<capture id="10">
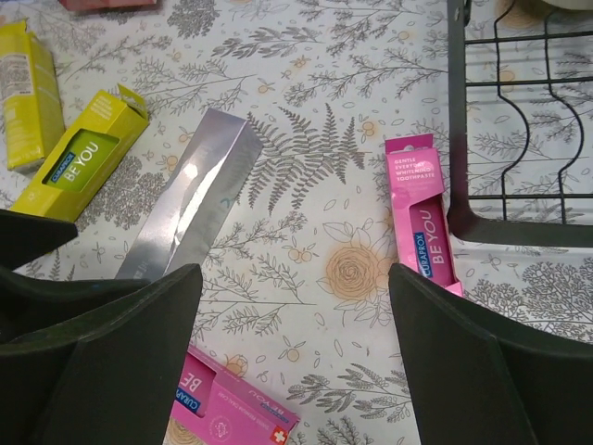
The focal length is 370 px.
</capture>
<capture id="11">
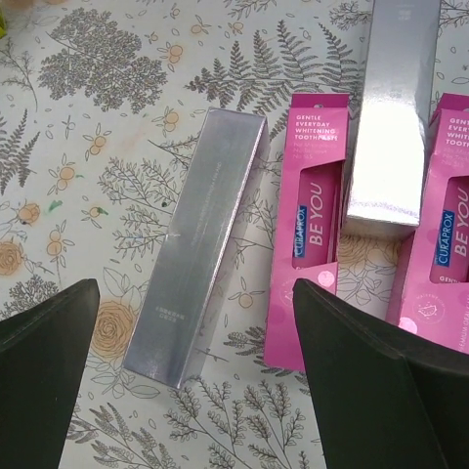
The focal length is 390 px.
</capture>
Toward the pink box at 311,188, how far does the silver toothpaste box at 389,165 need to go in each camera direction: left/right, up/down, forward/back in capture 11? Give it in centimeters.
3.6 centimeters left, 0.9 centimeters down, 2.5 centimeters forward
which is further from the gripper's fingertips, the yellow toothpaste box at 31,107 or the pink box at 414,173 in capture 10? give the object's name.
the yellow toothpaste box
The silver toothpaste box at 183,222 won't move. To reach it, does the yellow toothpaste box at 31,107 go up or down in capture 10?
down
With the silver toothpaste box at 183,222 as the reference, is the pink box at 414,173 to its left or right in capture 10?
right
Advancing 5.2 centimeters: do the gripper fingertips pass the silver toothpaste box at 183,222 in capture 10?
no
